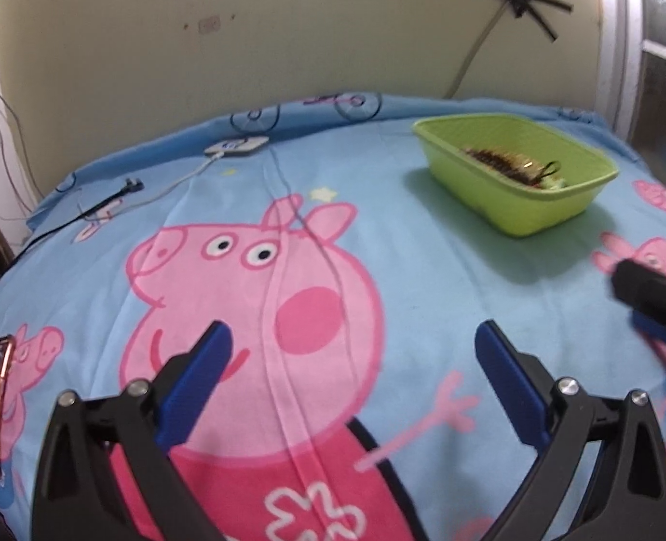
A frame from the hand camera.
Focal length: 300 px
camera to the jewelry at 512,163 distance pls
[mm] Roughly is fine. 253 mm
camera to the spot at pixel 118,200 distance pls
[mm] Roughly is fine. 348 mm
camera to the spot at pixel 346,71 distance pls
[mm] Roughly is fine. 376 mm
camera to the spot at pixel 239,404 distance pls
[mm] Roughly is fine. 140 mm
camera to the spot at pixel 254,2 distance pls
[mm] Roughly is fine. 283 mm
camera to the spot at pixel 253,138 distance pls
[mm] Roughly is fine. 409 mm
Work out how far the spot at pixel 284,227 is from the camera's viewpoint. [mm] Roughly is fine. 243 mm
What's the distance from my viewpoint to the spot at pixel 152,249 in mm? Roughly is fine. 247 mm
